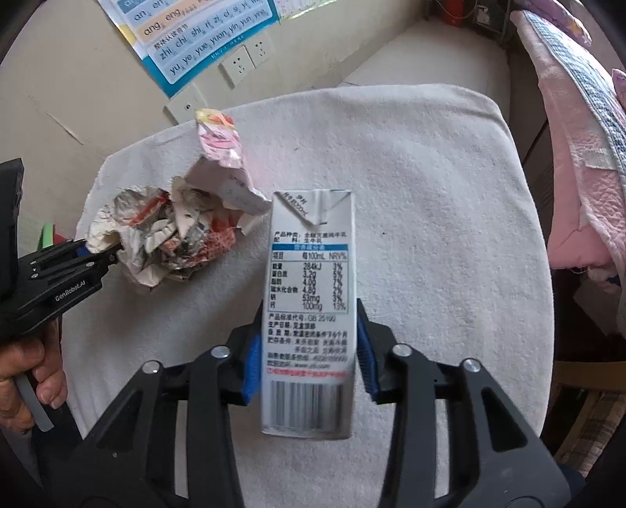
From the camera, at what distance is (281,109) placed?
201 mm

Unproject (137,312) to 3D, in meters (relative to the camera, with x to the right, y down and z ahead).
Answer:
(-0.152, 0.058, 0.165)

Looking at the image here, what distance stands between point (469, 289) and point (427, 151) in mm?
105

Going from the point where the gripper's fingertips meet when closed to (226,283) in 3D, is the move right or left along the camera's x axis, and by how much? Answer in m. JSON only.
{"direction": "left", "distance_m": 0.059}

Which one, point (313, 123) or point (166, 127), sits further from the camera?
point (166, 127)

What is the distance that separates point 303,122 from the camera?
189 millimetres

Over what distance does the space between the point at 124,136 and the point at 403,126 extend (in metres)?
0.495

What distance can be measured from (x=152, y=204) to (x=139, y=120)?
0.410 metres

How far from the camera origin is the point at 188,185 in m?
0.111

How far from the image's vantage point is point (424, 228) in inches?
5.51

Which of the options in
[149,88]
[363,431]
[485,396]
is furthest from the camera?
[149,88]

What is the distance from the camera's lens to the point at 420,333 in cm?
12.1

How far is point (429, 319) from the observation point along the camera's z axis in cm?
12.3

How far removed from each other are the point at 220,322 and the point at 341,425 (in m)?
0.106

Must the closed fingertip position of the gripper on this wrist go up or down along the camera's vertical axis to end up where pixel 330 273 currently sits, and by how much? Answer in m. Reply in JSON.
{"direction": "up", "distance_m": 0.025}

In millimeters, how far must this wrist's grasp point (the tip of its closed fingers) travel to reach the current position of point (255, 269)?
50

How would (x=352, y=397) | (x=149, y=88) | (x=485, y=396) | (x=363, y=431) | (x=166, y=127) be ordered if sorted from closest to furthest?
(x=485, y=396) < (x=352, y=397) < (x=363, y=431) < (x=149, y=88) < (x=166, y=127)

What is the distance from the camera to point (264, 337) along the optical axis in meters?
0.087

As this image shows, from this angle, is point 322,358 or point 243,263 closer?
point 322,358

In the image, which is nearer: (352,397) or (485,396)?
(485,396)

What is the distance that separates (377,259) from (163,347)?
0.563ft

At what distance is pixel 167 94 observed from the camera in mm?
369

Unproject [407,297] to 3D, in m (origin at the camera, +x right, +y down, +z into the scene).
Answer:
(0.056, 0.030, 0.129)

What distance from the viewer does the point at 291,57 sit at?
23.27 inches

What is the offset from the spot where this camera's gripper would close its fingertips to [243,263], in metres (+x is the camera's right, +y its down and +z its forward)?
(-0.047, -0.024, 0.029)

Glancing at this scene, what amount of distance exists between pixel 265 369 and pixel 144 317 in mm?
148

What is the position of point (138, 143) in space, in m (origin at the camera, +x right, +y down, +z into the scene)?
(-0.244, -0.144, 0.252)
